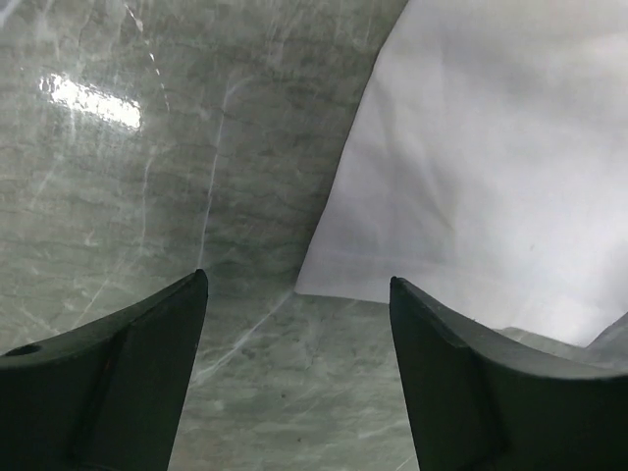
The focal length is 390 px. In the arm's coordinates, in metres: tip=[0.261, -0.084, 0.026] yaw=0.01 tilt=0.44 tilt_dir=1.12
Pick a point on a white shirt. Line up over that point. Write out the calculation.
White shirt: at (491, 167)
Spot straight below the gripper: (290, 258)
Gap right in the picture ≈ 0.084 m
Gap up in the picture ≈ 0.038 m
Picture right, in the arm's axes = (cos(yaw), sin(yaw)) = (cos(0.01), sin(0.01)) = (1.000, 0.010)
Picture up, in the arm's axes = (-sin(yaw), cos(yaw)) = (-0.010, 1.000)
Move = gap right · picture right + gap up · picture up = 0.084 · (1.000, 0.010) + 0.038 · (-0.010, 1.000) = (0.084, 0.039) m
Goal = tip + move = (0.261, -0.084) + (0.084, 0.039) = (0.345, -0.045) m
Length of the move = √(0.084² + 0.039²) = 0.093 m
Lined up already (within 0.02 m)? 0.093 ≥ 0.02, so no
